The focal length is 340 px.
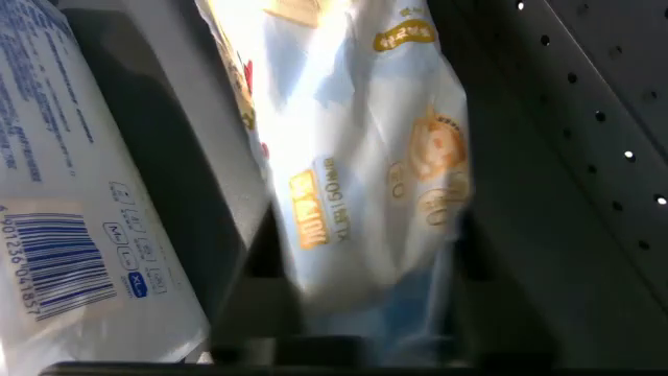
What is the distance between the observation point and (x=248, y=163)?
195 mm

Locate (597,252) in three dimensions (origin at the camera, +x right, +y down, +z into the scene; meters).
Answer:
(0.156, 0.039, 0.199)

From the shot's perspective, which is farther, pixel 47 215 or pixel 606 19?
pixel 606 19

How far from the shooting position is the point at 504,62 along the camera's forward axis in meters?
0.206

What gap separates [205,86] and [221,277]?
0.111 metres

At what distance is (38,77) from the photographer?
0.118 meters

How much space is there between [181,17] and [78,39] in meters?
0.060

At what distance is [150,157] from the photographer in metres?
0.192

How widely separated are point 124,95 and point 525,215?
246 millimetres

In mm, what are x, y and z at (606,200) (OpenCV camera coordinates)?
(156, 8, 192)

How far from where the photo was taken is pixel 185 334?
0.136 metres

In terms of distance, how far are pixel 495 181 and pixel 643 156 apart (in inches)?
2.67

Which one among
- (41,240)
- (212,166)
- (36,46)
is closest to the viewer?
(41,240)

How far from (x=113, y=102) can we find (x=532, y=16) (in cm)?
23.5

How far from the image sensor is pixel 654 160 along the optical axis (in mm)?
159

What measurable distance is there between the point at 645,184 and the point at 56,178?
250 millimetres

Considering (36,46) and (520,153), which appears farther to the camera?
(520,153)

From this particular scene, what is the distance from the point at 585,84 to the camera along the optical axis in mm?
171

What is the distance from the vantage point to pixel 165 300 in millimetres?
131

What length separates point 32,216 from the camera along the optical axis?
9.2cm

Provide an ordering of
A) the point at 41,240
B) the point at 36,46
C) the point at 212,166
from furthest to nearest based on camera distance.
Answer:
the point at 212,166 → the point at 36,46 → the point at 41,240

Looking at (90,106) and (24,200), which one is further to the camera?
(90,106)

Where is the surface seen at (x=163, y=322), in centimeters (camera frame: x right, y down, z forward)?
(-6.1, 4.9, 12.3)
